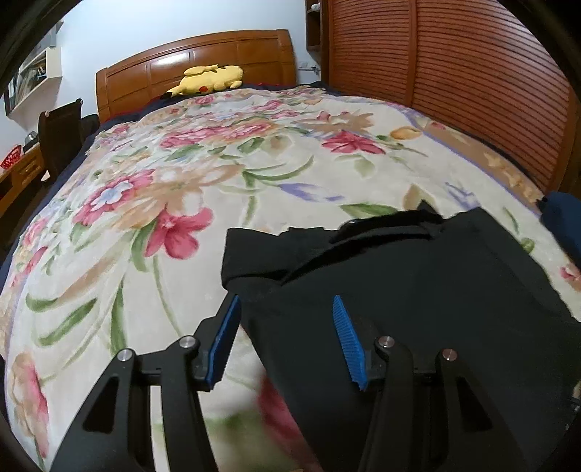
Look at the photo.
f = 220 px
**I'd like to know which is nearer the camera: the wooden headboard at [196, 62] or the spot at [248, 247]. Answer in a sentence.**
Checking the wooden headboard at [196, 62] against the spot at [248, 247], the one with less depth is the spot at [248, 247].

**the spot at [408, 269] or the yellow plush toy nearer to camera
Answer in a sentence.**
In the depth comparison of the spot at [408, 269] and the yellow plush toy, the closer one is the spot at [408, 269].

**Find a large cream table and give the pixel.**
I can't tell, because I don't see any large cream table.

